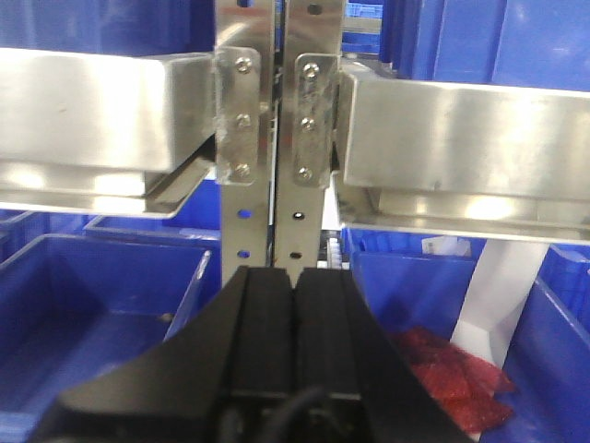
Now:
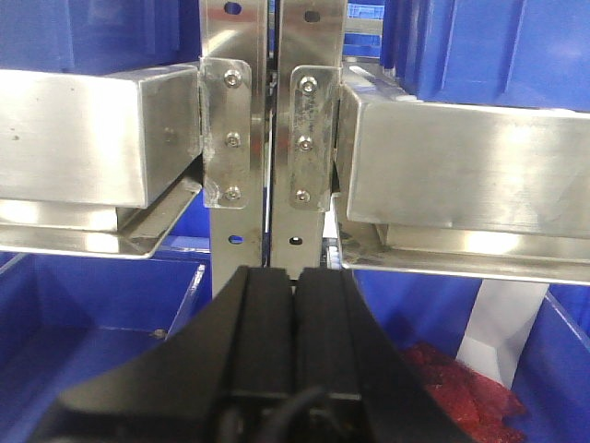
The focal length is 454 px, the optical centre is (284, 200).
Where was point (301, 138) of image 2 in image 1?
[304, 120]
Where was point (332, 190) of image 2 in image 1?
[332, 168]
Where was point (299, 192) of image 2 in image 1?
[302, 170]
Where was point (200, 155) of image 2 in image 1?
[213, 135]
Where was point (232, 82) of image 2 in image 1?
[243, 68]
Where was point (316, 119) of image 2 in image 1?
[318, 102]
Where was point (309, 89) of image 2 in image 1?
[311, 74]
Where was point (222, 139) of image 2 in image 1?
[233, 121]
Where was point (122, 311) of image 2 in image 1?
[131, 296]
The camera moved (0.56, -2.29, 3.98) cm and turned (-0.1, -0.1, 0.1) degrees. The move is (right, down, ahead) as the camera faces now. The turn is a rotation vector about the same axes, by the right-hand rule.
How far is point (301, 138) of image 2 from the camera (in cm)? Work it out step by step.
Same point in image 1: (304, 120)
Lens distortion: small
Without the rotation = (304, 120) rotated by (0.1, 0.1, -0.1) degrees = (305, 119)
Shift in y = 119 - 138 = -19 px
Pixels from centre = 119 - 200 = -81 px
Depth = (focal length * move down - pixels from centre * move ahead) / shift = (454 * (-2.29) - (-81) * 3.98) / (-19) = (-1039.66 - (-322.38)) / (-19) = -717.28 / (-19) = 37.8 cm
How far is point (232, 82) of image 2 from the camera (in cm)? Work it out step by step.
Same point in image 1: (243, 68)
Lens distortion: small
Without the rotation = (243, 68) rotated by (0.1, 0.1, -0.1) degrees = (244, 67)
Shift in y = 67 - 82 = -15 px
Pixels from centre = 67 - 200 = -133 px
Depth = (focal length * move down - pixels from centre * move ahead) / shift = (454 * (-2.29) - (-133) * 3.98) / (-15) = (-1039.66 - (-529.34)) / (-15) = -510.32 / (-15) = 34.0 cm
